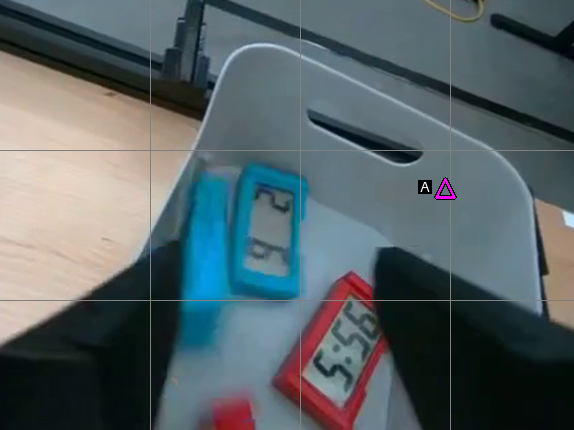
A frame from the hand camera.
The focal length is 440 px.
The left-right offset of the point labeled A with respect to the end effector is 8.4 cm to the right.
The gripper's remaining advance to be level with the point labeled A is 9.2 cm.
